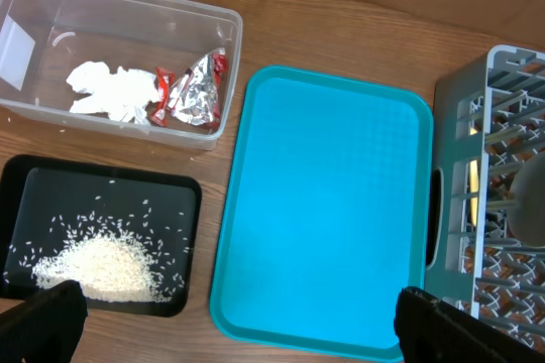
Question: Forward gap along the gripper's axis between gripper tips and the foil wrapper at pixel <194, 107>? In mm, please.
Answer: 420 mm

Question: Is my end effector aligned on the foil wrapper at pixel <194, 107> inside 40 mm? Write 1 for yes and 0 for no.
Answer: 0

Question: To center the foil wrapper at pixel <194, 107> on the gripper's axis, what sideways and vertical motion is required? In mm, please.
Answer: left by 71 mm; down by 43 mm

